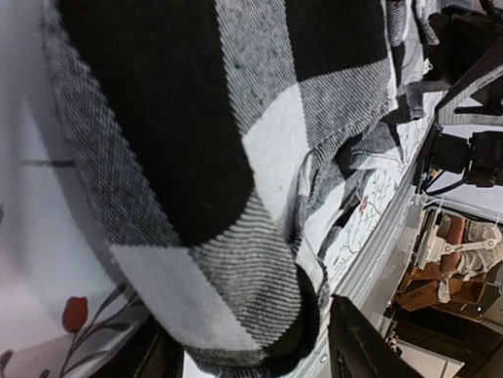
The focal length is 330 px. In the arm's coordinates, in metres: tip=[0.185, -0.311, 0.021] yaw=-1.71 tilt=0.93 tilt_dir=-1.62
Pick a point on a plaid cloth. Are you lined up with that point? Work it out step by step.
Plaid cloth: pixel (177, 137)
Going straight down, the gripper lands at: (207, 283)
Offset right in the image ≈ -0.021 m
Offset up in the image ≈ 0.064 m
Image right, in the arm's axes = (cos(yaw), sin(yaw)) = (cos(-1.71), sin(-1.71)) = (-0.139, -0.990)
Image up, in the arm's axes = (-sin(yaw), cos(yaw)) = (0.990, -0.139)
Move = offset right × image right + offset up × image up = -0.021 × (-0.139, -0.990) + 0.064 × (0.990, -0.139) = (0.066, 0.012) m
New position = tip + move = (0.185, -0.311) + (0.066, 0.012) = (0.251, -0.299) m
Length of the move = √(0.066² + 0.012²) = 0.067 m
Lined up (within 0.02 m)? 0.067 ≥ 0.02, so no
